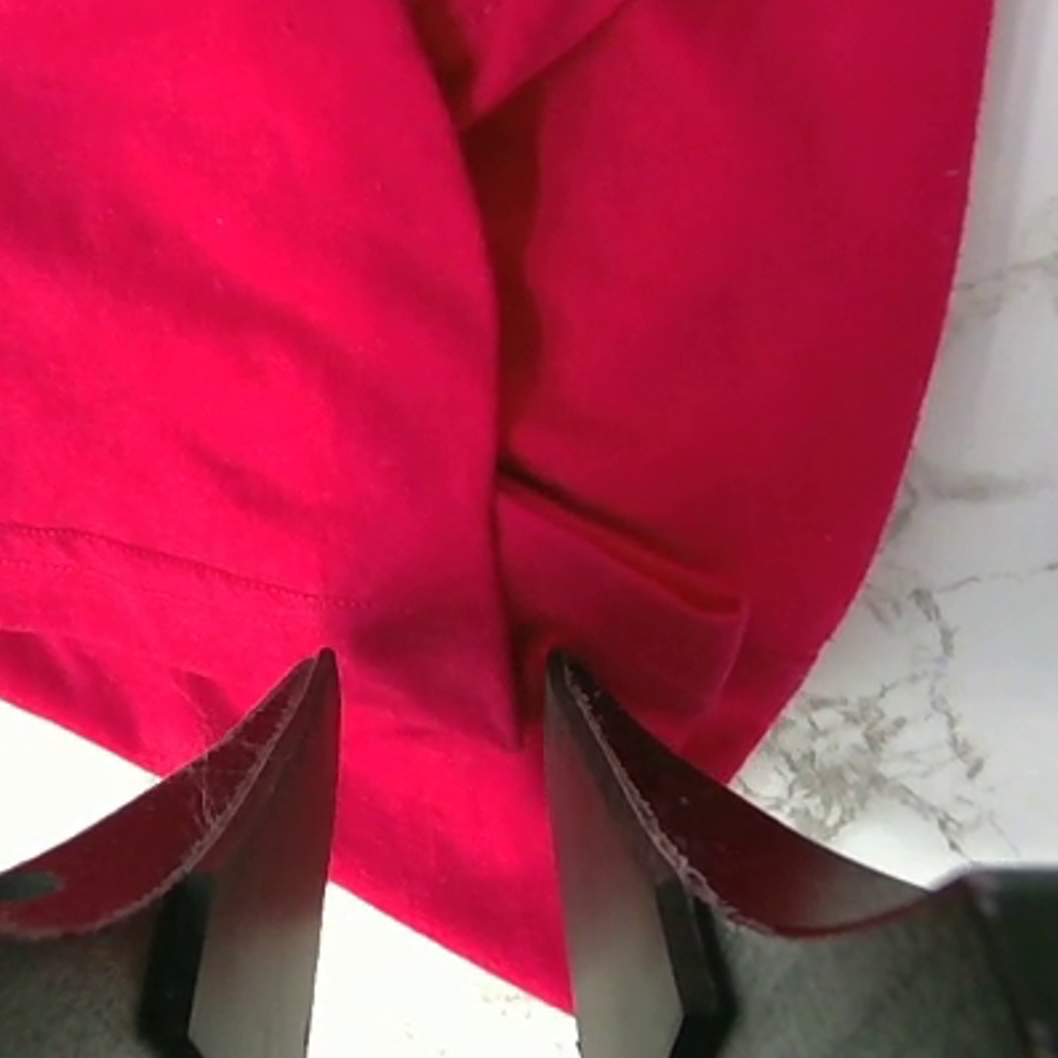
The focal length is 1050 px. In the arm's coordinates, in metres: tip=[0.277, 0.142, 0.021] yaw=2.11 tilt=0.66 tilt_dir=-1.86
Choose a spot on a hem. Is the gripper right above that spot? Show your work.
Hem: pixel (406, 643)
Where the gripper would land: (440, 686)
Offset right in the image ≈ -0.004 m
Offset up in the image ≈ 0.006 m
Image right, in the arm's axes = (cos(yaw), sin(yaw)) = (cos(2.11), sin(2.11)) = (-0.513, 0.858)
Image up, in the arm's axes = (-sin(yaw), cos(yaw)) = (-0.858, -0.513)
Move = offset right · image right + offset up · image up = -0.004 · (-0.513, 0.858) + 0.006 · (-0.858, -0.513) = (-0.003, -0.007) m
Goal = tip + move = (0.277, 0.142) + (-0.003, -0.007) = (0.274, 0.135) m
Distance to move = √((-0.003)² + (-0.007)²) = 0.008 m
Lined up (within 0.02 m)? 0.008 < 0.02, so yes
